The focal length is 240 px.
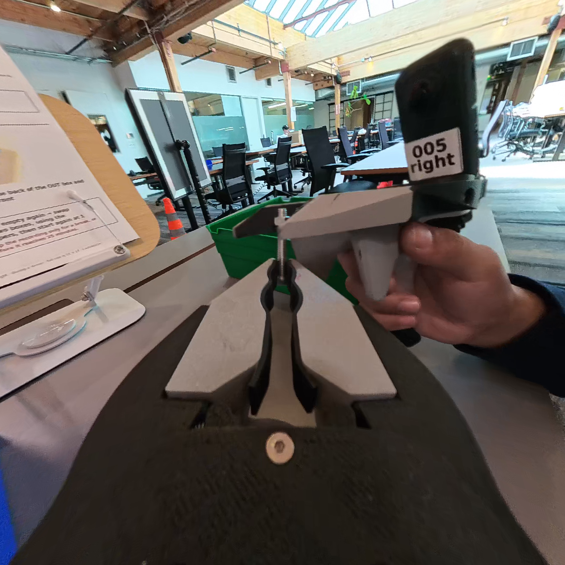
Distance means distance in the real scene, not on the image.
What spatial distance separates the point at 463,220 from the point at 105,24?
6.76m

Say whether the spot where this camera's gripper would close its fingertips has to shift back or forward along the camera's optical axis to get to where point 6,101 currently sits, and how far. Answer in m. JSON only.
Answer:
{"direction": "forward", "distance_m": 0.126}

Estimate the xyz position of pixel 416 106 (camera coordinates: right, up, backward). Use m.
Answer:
(0.095, 0.124, -0.167)

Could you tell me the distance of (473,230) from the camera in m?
0.50

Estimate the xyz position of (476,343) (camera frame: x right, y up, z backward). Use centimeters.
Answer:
(16.8, -5.3, -20.6)

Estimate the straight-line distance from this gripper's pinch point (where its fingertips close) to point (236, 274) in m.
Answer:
0.30

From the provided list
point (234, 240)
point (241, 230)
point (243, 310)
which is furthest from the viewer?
point (234, 240)

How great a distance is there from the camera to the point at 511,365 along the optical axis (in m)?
0.21

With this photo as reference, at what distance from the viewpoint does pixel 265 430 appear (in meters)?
0.05

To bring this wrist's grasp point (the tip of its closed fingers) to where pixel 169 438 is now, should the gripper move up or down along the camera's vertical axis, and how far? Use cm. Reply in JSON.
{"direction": "down", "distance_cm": 4.8}

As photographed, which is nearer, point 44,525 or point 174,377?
point 44,525

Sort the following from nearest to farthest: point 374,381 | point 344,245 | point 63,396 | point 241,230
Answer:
1. point 374,381
2. point 241,230
3. point 344,245
4. point 63,396

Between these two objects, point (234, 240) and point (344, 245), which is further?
point (234, 240)

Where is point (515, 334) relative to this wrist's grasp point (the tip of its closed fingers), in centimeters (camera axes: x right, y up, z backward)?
(19.2, -5.7, -4.2)

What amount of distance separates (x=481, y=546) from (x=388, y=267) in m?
0.11

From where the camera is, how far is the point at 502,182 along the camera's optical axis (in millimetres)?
3475

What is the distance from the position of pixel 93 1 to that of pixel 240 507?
21.070 feet

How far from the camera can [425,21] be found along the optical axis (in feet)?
16.20

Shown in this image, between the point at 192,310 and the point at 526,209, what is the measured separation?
142.11 inches

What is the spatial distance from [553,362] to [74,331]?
0.55 m

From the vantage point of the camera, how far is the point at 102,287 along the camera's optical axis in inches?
19.19

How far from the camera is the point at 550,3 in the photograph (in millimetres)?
4399

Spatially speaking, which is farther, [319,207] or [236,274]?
[236,274]

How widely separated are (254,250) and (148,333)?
0.638 ft

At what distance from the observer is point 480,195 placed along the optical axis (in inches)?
5.13

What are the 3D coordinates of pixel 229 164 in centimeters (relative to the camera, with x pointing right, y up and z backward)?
(-63.4, 142.3, -286.3)

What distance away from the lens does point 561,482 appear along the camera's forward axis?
6.10 inches
